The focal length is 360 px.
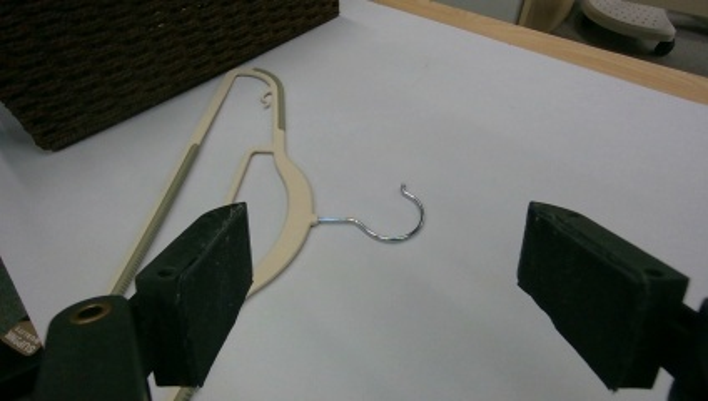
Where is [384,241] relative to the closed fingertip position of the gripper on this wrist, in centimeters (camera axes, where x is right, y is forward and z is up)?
(1.3, 13.7, -2.2)

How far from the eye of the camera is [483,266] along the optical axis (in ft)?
0.764

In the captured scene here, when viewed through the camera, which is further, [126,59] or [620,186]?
[126,59]

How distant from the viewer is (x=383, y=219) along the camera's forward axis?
262 mm

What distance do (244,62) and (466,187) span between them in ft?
0.970

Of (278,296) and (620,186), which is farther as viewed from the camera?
(620,186)

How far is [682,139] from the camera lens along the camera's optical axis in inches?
11.78

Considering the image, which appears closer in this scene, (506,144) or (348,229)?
(348,229)

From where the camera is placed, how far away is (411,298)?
221 millimetres

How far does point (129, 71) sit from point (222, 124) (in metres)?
0.097

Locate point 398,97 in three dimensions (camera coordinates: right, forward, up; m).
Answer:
(0.044, 0.359, 0.101)

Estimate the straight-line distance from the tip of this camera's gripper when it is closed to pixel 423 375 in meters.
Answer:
0.121

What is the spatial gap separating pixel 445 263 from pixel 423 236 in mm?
24

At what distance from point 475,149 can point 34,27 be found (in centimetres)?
36.0

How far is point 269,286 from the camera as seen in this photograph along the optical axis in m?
0.232

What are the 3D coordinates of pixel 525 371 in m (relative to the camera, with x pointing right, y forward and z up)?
(0.091, 0.191, -0.091)

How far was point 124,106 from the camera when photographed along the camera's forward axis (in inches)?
13.69

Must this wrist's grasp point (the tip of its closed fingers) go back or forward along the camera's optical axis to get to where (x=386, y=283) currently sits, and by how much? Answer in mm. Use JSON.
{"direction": "forward", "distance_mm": 117}

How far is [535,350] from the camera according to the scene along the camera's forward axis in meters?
0.198

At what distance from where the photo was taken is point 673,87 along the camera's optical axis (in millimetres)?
375

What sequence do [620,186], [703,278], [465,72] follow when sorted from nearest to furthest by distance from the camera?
[703,278]
[620,186]
[465,72]

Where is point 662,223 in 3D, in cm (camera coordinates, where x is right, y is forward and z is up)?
(21.1, 24.6, -1.6)

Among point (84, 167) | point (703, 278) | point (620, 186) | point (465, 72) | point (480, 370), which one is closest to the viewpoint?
point (480, 370)

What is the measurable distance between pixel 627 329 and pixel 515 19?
62.99 inches

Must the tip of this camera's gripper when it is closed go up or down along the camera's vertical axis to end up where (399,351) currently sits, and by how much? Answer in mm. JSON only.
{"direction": "down", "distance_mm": 78}

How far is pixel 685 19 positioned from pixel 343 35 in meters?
1.928

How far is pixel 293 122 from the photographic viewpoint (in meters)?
0.342
